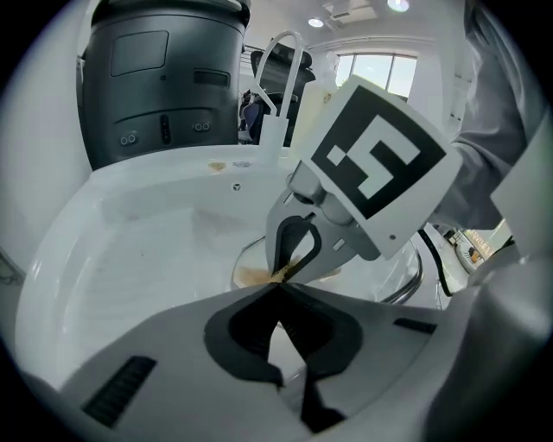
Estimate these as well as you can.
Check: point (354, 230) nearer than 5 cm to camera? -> no
